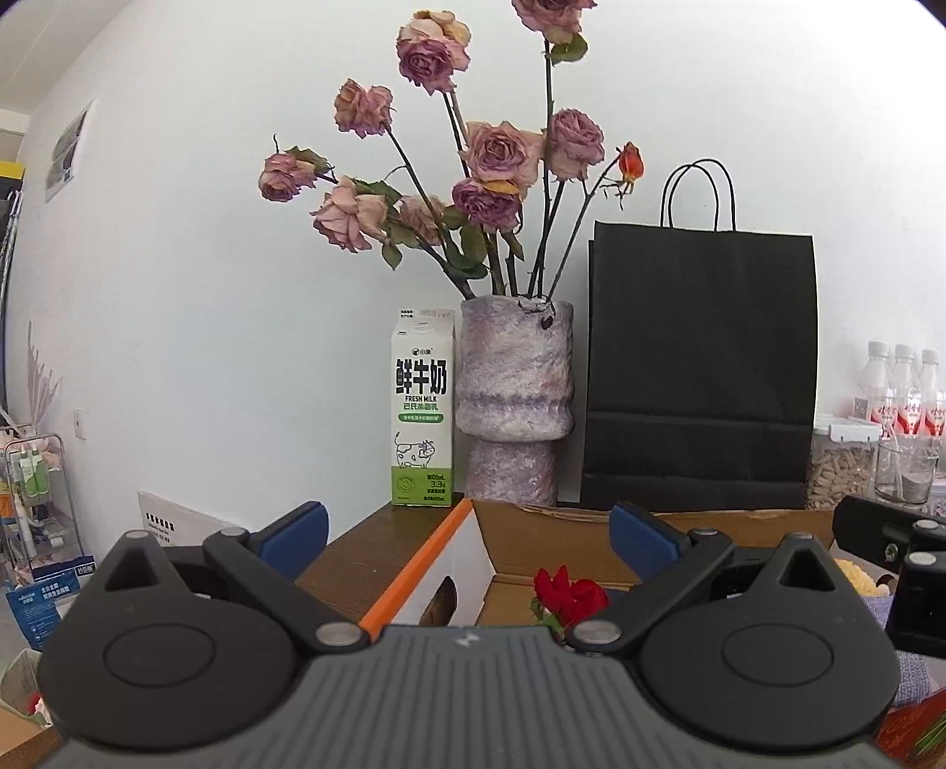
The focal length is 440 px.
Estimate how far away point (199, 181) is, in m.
0.70
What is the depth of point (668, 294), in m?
0.41
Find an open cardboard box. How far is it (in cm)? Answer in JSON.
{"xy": [533, 533], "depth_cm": 32.3}
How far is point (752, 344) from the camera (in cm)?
37.9
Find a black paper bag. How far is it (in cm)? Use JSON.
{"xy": [701, 367], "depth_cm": 40.0}
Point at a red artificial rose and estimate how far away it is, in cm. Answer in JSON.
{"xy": [571, 595], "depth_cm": 19.1}
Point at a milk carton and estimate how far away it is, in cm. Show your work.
Pixel: (421, 409)
Edge pixels: (421, 505), (423, 309)
Size in the image = √((423 − 421)² + (505 − 309)²) = 196 px
Real size ≈ 23.2 cm
Distance from the camera = focal length × real size / size in the image = 440 × 23.2 / 196 = 52.1 cm
